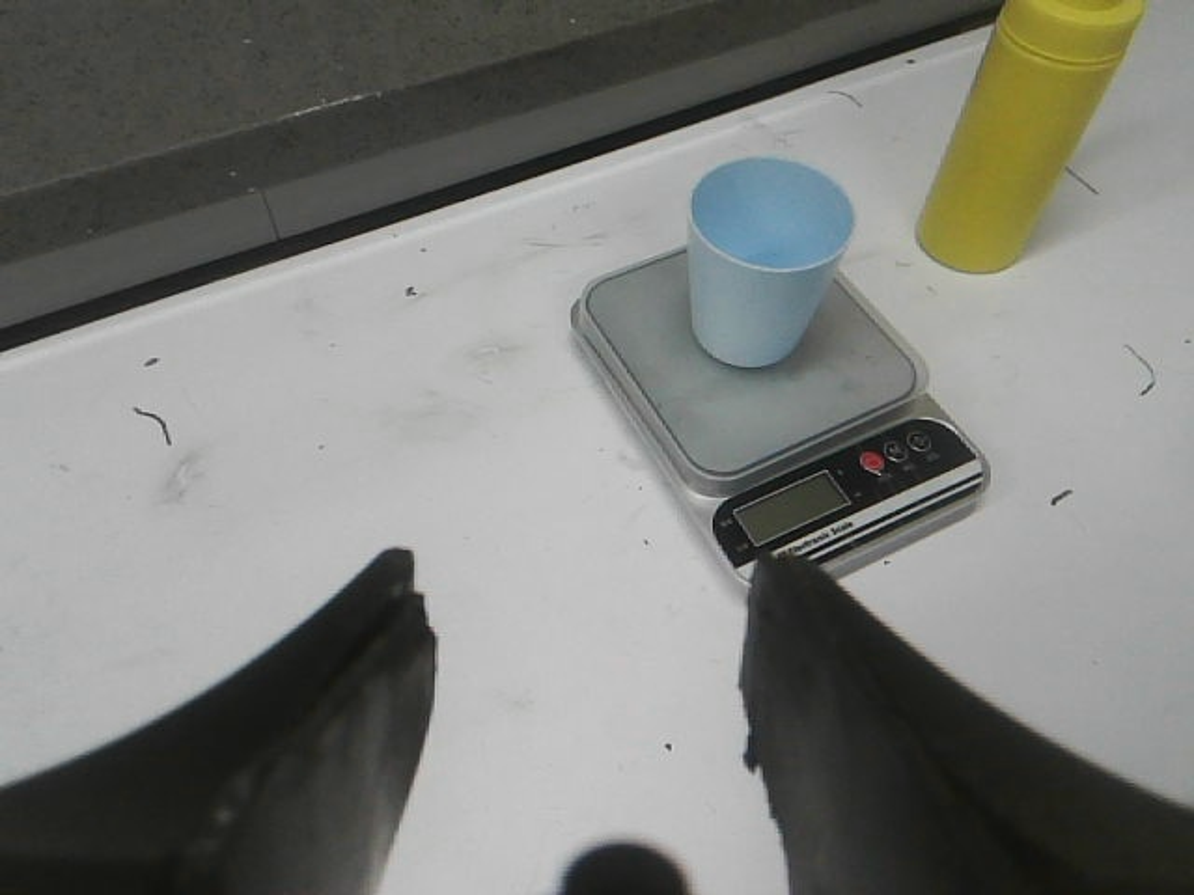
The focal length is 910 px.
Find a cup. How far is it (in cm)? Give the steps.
Position in the image: (769, 219)
Edges: (771, 159), (771, 362)
Size in the image = 362 - 159 = 203 px
Physical size: about 9.7 cm
Depth = focal length * physical size / size in the image = 910 * 9.7 / 203 = 43.5 cm
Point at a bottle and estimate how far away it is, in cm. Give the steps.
Position in the image: (1055, 51)
Edges: (968, 96), (1075, 147)
Size in the image = sqrt((1075 - 968)^2 + (147 - 96)^2) = 119 px
Physical size: about 6.1 cm
Depth = focal length * physical size / size in the image = 910 * 6.1 / 119 = 46.6 cm
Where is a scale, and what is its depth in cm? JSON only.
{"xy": [818, 455], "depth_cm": 44.8}
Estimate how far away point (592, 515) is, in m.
0.454
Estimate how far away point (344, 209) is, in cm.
56.4
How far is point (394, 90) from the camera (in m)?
0.506
